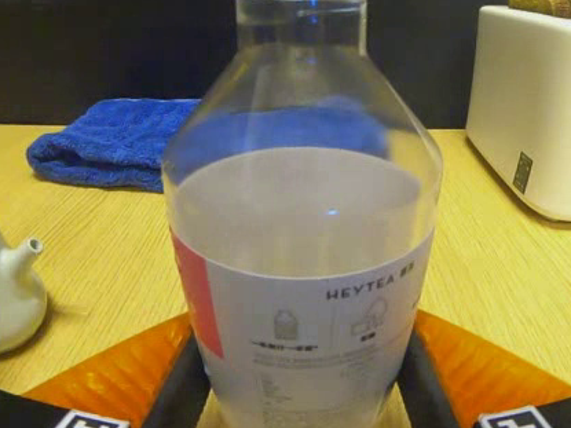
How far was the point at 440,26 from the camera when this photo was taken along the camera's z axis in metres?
0.41

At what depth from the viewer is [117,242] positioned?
0.28 m

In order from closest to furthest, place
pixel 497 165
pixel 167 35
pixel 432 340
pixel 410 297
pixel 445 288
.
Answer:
pixel 410 297
pixel 432 340
pixel 445 288
pixel 497 165
pixel 167 35

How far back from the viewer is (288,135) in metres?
0.08

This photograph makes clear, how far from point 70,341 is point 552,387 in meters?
0.21

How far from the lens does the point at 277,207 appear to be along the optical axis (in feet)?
0.25

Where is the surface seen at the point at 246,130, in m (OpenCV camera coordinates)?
(-0.007, -0.017, 0.079)

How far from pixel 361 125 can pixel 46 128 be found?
51.8 cm

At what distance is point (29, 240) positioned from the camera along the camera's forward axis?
0.18 meters

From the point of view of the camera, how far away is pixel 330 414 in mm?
111

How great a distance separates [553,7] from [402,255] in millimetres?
301

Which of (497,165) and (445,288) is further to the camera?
(497,165)

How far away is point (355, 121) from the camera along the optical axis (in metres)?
0.08

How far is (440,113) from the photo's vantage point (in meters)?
0.47

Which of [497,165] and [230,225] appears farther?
[497,165]

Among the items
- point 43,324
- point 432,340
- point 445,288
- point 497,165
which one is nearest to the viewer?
point 432,340

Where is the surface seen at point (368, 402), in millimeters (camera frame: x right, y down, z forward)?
(23, 64, 116)

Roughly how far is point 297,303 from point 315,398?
1.60 inches

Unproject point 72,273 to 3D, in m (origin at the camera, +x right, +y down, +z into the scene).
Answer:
(-0.132, 0.048, 0.250)

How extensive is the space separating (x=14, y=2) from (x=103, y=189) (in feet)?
0.96

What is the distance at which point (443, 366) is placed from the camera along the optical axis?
0.362 feet

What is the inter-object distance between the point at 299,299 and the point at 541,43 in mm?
277

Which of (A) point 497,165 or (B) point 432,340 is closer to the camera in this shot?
(B) point 432,340
